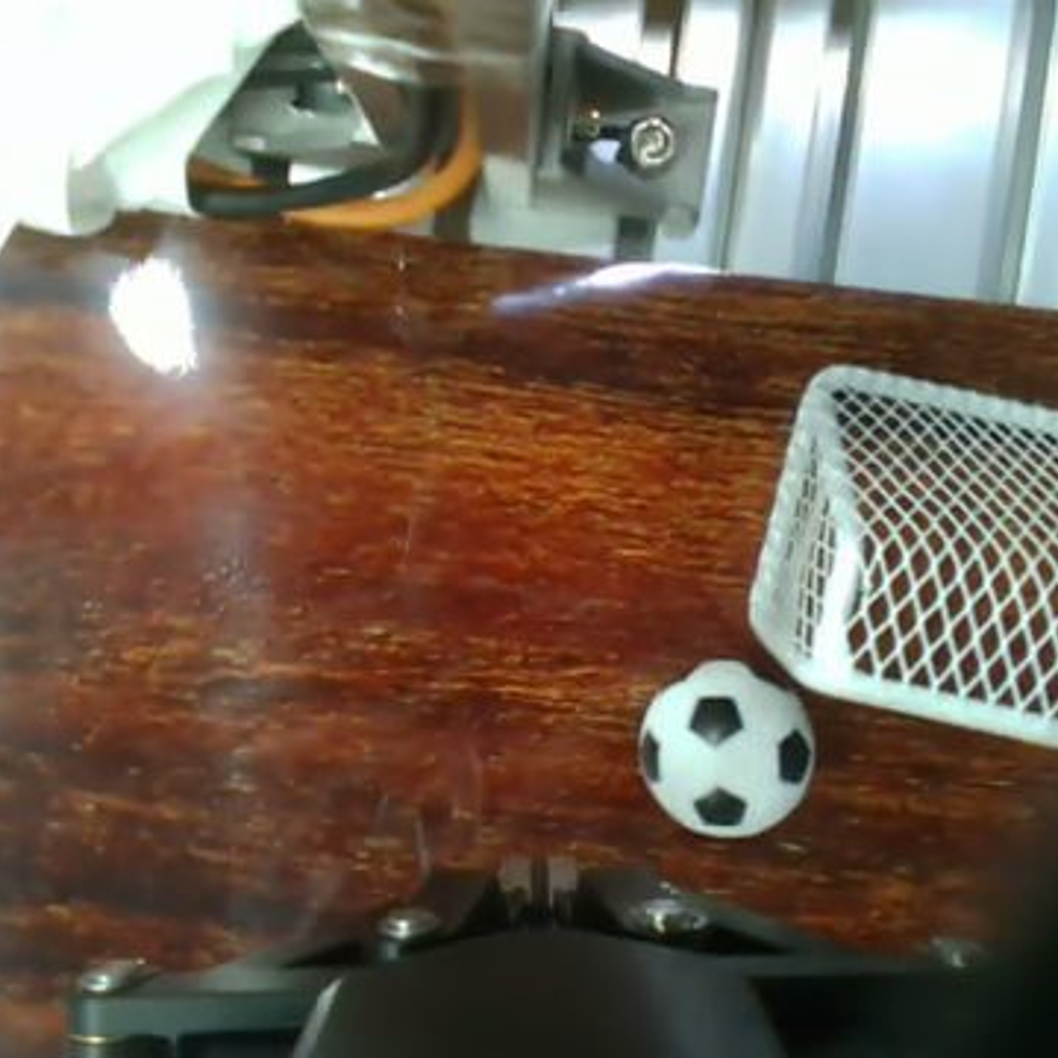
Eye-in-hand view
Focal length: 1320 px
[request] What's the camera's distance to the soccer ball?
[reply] About 10.1 in.
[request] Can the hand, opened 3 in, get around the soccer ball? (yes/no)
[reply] Yes.
